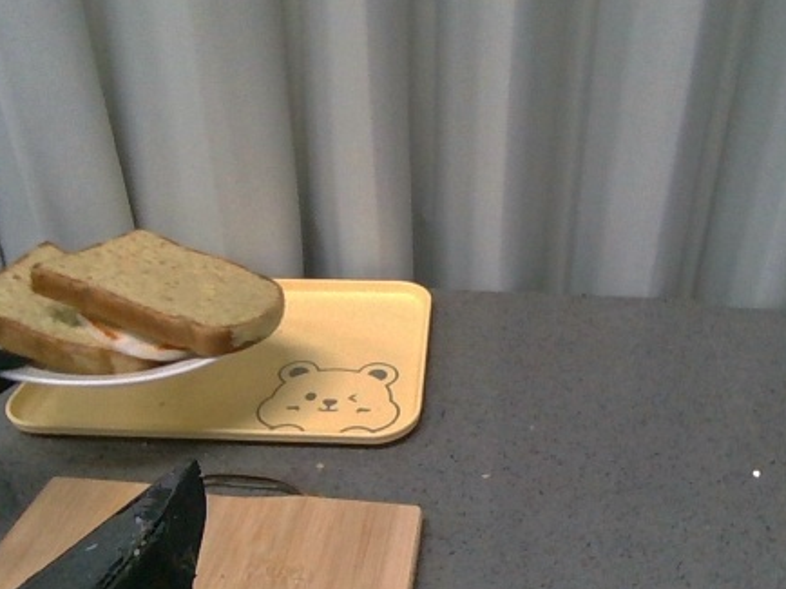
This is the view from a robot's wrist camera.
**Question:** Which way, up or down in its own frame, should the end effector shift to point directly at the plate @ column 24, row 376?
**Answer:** Shift down.

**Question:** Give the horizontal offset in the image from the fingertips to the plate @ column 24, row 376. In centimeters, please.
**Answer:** My estimate is 23.5 cm to the left.

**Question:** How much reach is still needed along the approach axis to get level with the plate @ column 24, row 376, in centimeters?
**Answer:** Roughly 25.6 cm ahead of the tips.

